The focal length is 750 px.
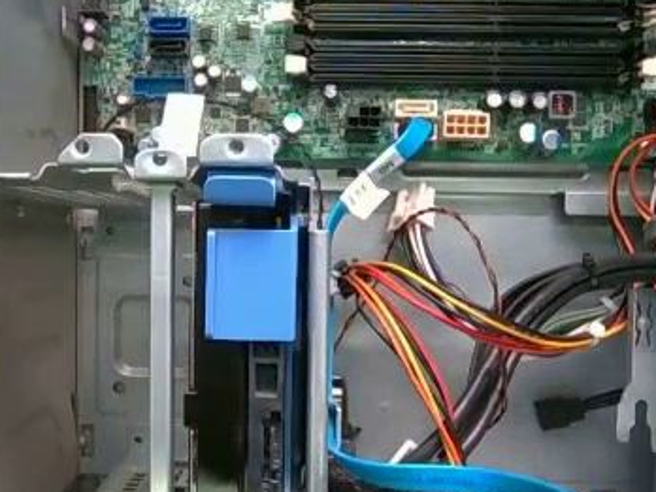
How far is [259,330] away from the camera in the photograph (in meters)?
0.175

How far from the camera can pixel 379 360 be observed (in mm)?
332

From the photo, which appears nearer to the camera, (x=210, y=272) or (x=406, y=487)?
(x=210, y=272)

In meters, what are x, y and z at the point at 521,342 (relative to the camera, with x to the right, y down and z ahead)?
(0.066, 0.033, 0.261)

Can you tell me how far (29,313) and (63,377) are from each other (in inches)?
1.97

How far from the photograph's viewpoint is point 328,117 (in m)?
0.315

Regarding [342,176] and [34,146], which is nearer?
[34,146]

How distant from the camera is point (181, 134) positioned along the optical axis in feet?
0.827

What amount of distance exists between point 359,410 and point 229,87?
0.495 ft

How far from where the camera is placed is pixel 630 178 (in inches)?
12.03

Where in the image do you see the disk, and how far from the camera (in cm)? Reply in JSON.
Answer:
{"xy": [246, 377], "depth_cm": 17.8}

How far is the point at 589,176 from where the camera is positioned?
331mm

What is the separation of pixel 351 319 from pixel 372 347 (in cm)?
1.7

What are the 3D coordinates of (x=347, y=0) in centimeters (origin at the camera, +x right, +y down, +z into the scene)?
(0.8, -10.0, 31.1)

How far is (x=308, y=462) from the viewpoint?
0.607ft

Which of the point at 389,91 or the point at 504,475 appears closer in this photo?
the point at 504,475

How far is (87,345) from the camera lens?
0.324 meters

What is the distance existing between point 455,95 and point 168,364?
0.191 m
